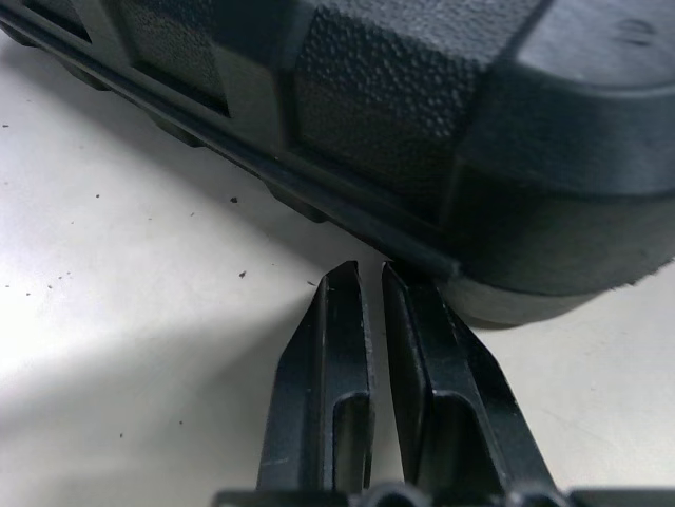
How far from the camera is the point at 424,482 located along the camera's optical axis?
69mm

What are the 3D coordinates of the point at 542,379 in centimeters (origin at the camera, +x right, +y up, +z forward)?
(4.6, -2.7, 9.0)

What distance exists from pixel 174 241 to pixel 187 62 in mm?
51

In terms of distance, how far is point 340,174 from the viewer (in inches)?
2.93

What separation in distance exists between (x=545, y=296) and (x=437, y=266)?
0.85 inches

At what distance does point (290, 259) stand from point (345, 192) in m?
0.037

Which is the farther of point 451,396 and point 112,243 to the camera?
point 112,243

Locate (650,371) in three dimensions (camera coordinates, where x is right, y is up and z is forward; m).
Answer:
(0.069, -0.025, 0.088)

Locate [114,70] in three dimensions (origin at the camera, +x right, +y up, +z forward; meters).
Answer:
(-0.058, 0.050, 0.108)

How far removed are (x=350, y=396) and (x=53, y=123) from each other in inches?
5.93

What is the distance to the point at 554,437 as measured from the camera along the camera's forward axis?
8.5 cm

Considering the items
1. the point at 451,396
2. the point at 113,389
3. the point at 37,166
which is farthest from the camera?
the point at 37,166

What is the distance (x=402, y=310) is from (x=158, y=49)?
0.075m

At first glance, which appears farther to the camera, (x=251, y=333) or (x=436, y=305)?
(x=251, y=333)

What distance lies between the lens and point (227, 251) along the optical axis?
0.370 feet

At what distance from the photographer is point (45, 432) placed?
97 mm

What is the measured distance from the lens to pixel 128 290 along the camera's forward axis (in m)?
0.111

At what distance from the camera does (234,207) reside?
0.390 feet

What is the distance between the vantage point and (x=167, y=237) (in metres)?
0.117

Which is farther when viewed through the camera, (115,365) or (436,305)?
(115,365)

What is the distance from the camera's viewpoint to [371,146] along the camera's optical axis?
0.219ft

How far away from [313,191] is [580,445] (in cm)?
7.5

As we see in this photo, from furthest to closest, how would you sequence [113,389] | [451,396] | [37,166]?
1. [37,166]
2. [113,389]
3. [451,396]
